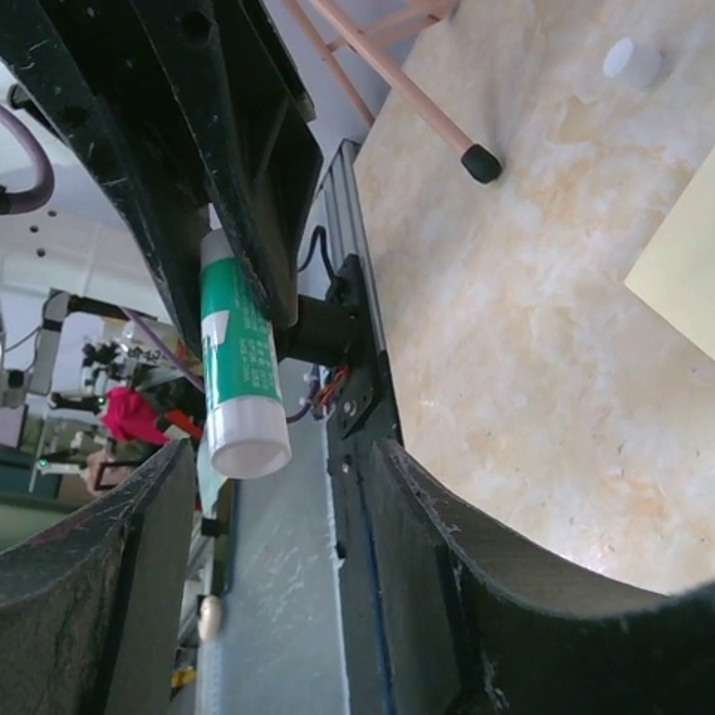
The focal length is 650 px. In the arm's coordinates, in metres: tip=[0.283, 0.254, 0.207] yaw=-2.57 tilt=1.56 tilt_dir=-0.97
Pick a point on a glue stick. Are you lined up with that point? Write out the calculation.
Glue stick: at (246, 428)
Spot straight below the gripper: (284, 450)
Error right in the image ≈ 0.002 m
Error up in the image ≈ 0.003 m
Image right, in the arm's axes = (cos(yaw), sin(yaw)) = (cos(-2.57), sin(-2.57)) = (-0.841, -0.541)
Image up, in the arm's axes = (-sin(yaw), cos(yaw)) = (0.541, -0.841)
Move = error right × image right + error up × image up = 0.002 × (-0.841, -0.541) + 0.003 × (0.541, -0.841) = (0.000, -0.004) m
Target = tip + move = (0.283, 0.254) + (0.000, -0.004) = (0.283, 0.250) m
Distance to move = √(0.000² + (-0.004)²) = 0.004 m
Lined up (within 0.02 m)? 0.004 < 0.02, so yes
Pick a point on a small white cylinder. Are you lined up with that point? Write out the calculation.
Small white cylinder: at (632, 63)
Spot straight below the gripper: (284, 450)
Error right in the image ≈ 0.041 m
Error up in the image ≈ 0.246 m
Image right, in the arm's axes = (cos(yaw), sin(yaw)) = (cos(-2.57), sin(-2.57)) = (-0.841, -0.541)
Image up, in the arm's axes = (-sin(yaw), cos(yaw)) = (0.541, -0.841)
Move = error right × image right + error up × image up = 0.041 × (-0.841, -0.541) + 0.246 × (0.541, -0.841) = (0.099, -0.229) m
Target = tip + move = (0.283, 0.254) + (0.099, -0.229) = (0.382, 0.025) m
Distance to move = √(0.099² + (-0.229)²) = 0.249 m
Lined up (within 0.02 m)? 0.249 ≥ 0.02, so no
